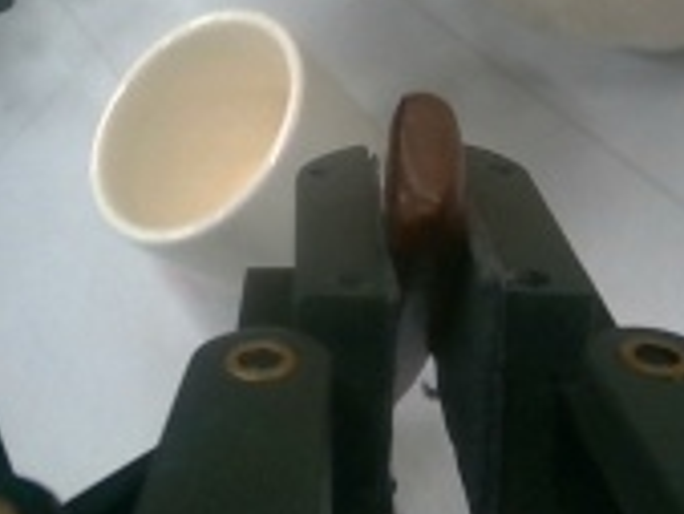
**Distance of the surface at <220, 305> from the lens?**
Looks like 275mm.

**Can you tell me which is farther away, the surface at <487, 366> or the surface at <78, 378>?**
Probably the surface at <78, 378>.

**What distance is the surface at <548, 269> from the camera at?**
Roughly 83mm.

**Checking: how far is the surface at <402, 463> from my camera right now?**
About 226mm from the camera.

